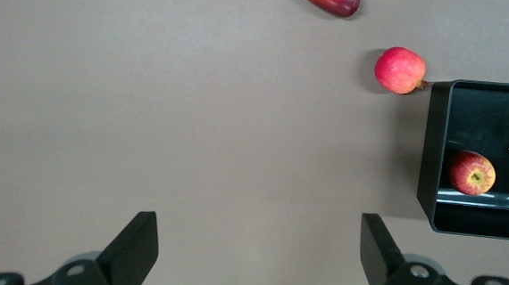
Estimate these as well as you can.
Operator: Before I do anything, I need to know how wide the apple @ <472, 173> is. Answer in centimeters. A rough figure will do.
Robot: 7
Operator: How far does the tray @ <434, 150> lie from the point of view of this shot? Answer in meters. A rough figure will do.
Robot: 0.56
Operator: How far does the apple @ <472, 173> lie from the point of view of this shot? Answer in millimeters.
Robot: 561
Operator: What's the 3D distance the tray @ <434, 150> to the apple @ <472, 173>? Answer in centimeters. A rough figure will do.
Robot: 7
